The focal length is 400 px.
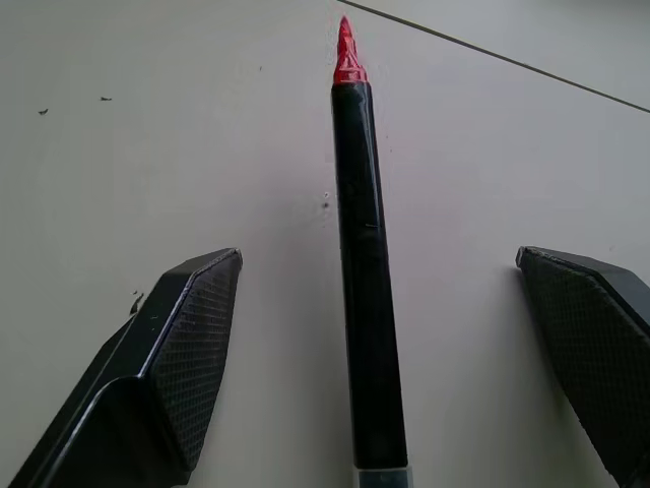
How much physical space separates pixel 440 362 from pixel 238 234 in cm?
6.0

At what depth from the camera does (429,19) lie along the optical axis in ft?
0.580

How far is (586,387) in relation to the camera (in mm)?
72

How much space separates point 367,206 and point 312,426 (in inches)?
1.86

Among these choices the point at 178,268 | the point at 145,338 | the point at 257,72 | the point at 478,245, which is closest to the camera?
the point at 145,338

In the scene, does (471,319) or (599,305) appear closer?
(599,305)

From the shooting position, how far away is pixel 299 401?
0.283 feet

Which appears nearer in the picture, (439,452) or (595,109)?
(439,452)

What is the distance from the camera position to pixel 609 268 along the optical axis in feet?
0.248

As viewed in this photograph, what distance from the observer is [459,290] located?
0.335 ft

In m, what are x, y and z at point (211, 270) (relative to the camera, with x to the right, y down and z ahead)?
(-0.022, 0.006, 0.081)

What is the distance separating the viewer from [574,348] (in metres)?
0.076

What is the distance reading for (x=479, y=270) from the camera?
0.345 feet

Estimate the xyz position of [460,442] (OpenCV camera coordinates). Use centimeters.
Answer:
(3.0, 4.2, 8.3)

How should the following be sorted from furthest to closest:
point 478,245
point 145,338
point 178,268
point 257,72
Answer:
1. point 257,72
2. point 478,245
3. point 178,268
4. point 145,338

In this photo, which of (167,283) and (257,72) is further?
(257,72)

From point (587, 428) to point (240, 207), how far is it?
94 millimetres

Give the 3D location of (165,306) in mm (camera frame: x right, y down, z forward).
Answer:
(-26, 11, 68)

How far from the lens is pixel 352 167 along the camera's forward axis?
0.082 metres

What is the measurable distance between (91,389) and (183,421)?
16 mm

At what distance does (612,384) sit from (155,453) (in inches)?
3.00

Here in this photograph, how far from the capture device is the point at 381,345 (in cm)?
7.2

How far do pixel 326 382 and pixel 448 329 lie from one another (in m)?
0.032
